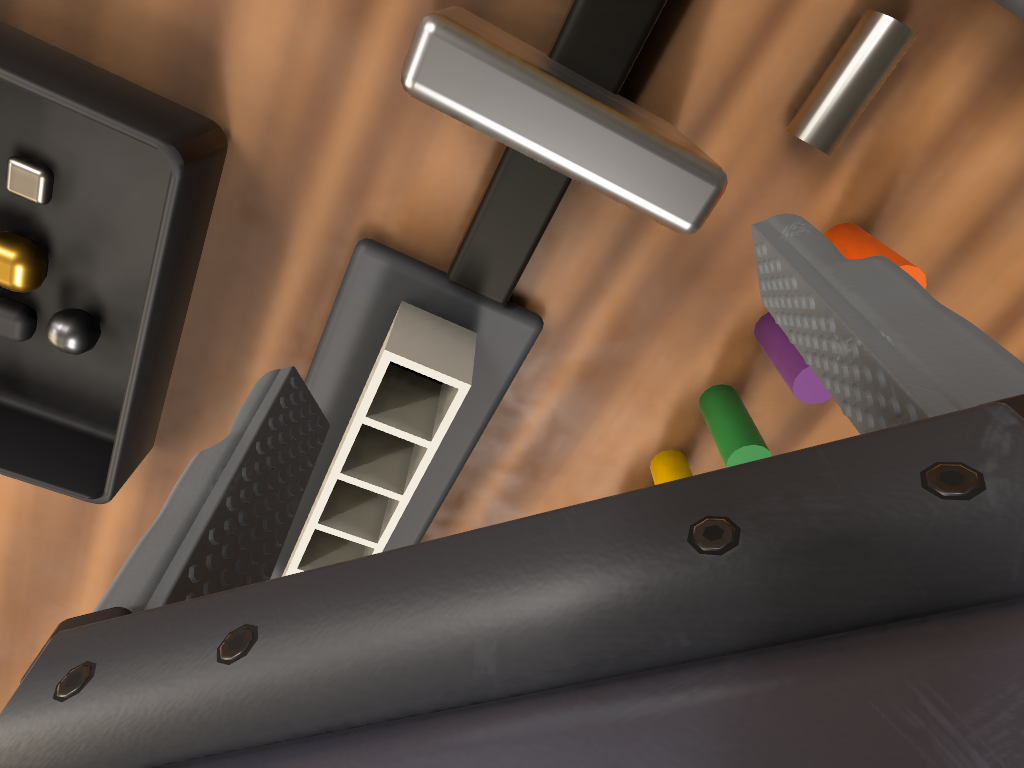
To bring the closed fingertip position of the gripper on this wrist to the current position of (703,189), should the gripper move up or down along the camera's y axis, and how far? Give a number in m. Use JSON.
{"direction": "up", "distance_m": 0.051}

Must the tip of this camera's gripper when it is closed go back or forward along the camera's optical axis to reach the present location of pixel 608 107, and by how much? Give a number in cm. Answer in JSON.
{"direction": "forward", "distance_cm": 4.5}

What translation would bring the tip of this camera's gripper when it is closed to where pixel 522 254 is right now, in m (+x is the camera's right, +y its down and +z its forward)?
(0.003, -0.047, 0.141)

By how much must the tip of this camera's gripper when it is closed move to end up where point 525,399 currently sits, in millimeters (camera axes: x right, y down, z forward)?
(5, 21, 204)

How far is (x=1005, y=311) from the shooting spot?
1.085ft

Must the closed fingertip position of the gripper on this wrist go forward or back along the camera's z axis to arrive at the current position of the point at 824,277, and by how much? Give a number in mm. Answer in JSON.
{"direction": "back", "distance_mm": 42}

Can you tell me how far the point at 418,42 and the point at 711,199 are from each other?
0.339 ft

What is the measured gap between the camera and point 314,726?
58 millimetres

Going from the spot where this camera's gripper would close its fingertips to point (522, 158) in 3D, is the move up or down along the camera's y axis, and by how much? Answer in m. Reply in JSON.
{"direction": "up", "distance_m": 0.084}

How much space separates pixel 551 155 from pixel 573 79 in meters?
0.036

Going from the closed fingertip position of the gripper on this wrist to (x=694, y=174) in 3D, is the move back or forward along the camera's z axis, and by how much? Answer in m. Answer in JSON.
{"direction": "forward", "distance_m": 0.052}

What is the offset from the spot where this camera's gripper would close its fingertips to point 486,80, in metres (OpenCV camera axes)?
(-0.010, -0.079, 0.038)

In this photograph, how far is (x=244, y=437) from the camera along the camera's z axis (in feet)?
0.447

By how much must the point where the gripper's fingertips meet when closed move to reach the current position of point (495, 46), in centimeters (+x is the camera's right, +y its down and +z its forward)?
(-0.7, -8.8, 3.6)

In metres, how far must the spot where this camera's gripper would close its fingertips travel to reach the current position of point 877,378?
0.082

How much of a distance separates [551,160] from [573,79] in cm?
3.6

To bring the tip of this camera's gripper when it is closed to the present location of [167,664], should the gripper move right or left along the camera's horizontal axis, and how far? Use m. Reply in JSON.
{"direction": "left", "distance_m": 0.039}

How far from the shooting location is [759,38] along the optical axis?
0.267 m

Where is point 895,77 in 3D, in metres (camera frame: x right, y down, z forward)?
(0.162, -0.130, 0.274)

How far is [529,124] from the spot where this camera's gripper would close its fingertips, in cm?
8.1
